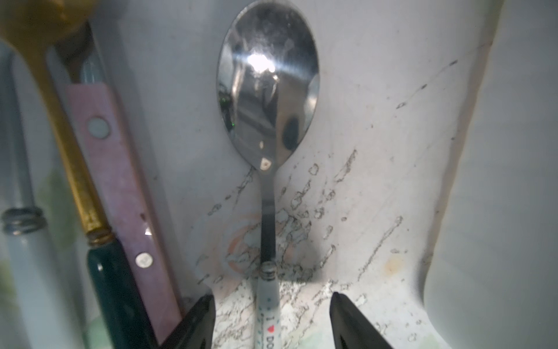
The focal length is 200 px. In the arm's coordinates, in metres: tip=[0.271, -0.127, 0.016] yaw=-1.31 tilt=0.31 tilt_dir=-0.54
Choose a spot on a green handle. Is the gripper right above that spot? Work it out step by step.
Green handle: at (125, 314)
Going straight down, the gripper lands at: (273, 295)
Offset right in the image ≈ -0.058 m
Offset up in the image ≈ 0.012 m (measured parallel to the ground, though from here the point appears below the landing spot)
Image right, in the arm's axes = (cos(yaw), sin(yaw)) = (cos(-1.31), sin(-1.31)) = (0.258, -0.966)
Image up, in the arm's axes = (-sin(yaw), cos(yaw)) = (0.966, 0.258)
Move = offset right · image right + offset up · image up = -0.058 · (0.258, -0.966) + 0.012 · (0.966, 0.258) = (-0.003, 0.059) m
New position = tip + move = (0.271, -0.127) + (-0.003, 0.059) = (0.268, -0.068) m
Distance to move = √((-0.003)² + 0.059²) = 0.059 m
Lined up (within 0.02 m)? 0.059 ≥ 0.02, so no
